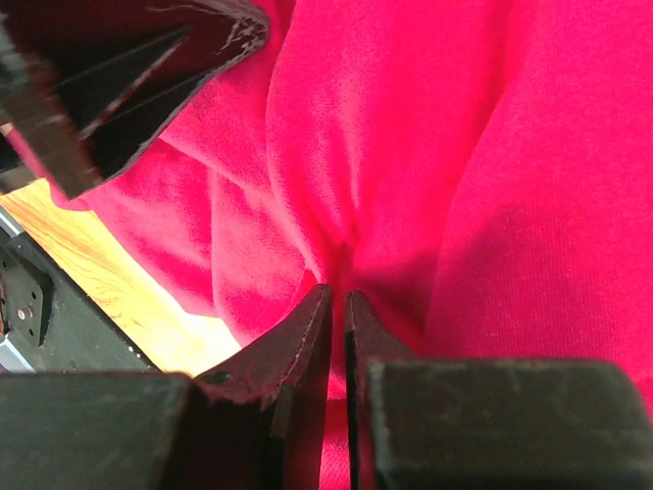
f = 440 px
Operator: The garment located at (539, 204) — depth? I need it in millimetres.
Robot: ~92 millimetres
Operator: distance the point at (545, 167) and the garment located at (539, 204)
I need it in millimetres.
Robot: ~8 millimetres
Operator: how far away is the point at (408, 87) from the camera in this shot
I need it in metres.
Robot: ~0.12 metres
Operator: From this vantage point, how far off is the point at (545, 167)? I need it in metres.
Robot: ~0.09 metres
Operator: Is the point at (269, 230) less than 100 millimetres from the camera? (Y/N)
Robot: N
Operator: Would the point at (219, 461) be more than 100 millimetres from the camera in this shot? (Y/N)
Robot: N
